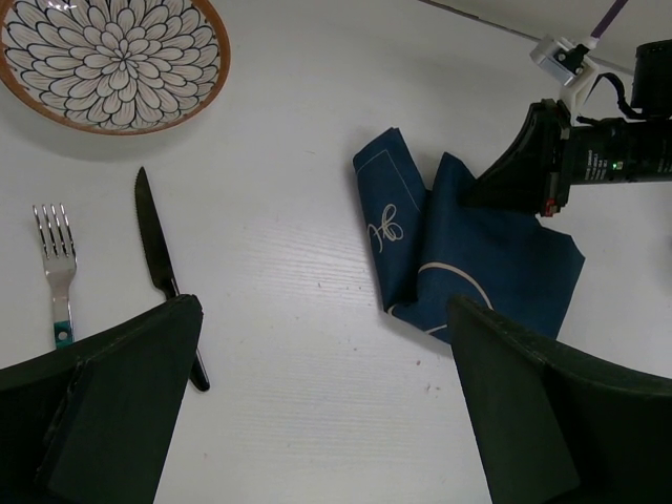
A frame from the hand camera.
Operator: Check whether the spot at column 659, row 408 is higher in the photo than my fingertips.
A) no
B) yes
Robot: A)
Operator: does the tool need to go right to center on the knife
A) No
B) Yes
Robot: A)
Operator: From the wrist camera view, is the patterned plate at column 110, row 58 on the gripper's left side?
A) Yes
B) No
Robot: A)
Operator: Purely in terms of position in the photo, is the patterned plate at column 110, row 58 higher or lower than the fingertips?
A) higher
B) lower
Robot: A)
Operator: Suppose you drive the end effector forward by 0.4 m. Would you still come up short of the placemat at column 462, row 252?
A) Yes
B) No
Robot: B)
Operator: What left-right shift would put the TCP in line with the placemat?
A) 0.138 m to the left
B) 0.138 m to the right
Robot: B)
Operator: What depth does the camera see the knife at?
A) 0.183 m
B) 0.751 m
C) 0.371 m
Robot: C)
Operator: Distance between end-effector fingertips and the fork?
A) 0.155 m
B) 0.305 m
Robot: B)
